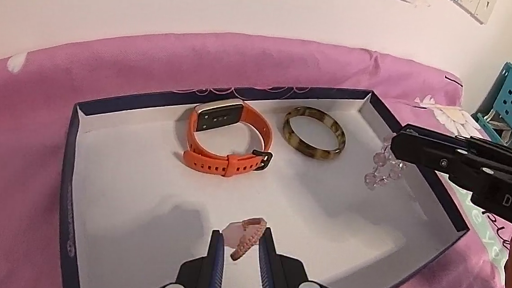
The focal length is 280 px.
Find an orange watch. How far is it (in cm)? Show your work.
Pixel: (223, 113)
Edge pixels: (187, 138), (272, 138)
Size in pixels = 272 - 187 = 85 px
Actual size ≈ 6.6 cm
Distance from the camera = focal length × actual size / size in pixels = 280 × 6.6 / 85 = 21.7 cm
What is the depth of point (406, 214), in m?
0.22
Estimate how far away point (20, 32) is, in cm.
17.8
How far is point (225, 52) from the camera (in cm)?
26.4
